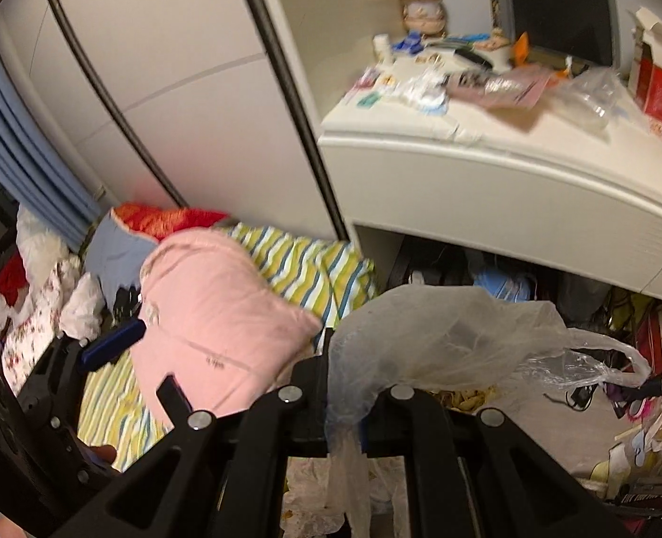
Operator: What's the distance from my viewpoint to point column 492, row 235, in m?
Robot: ~0.373 m
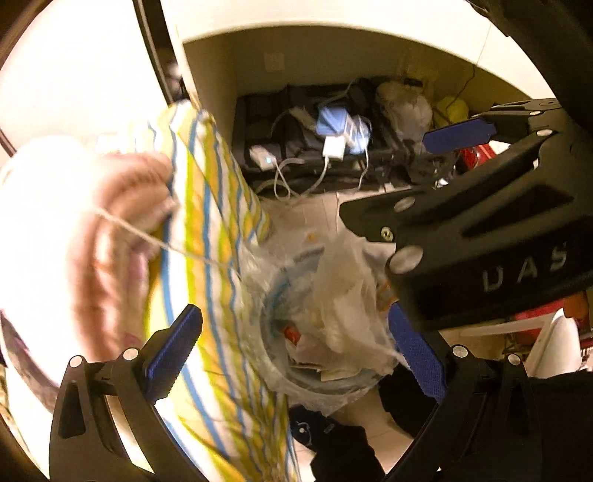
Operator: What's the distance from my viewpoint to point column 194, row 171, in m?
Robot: ~0.290 m
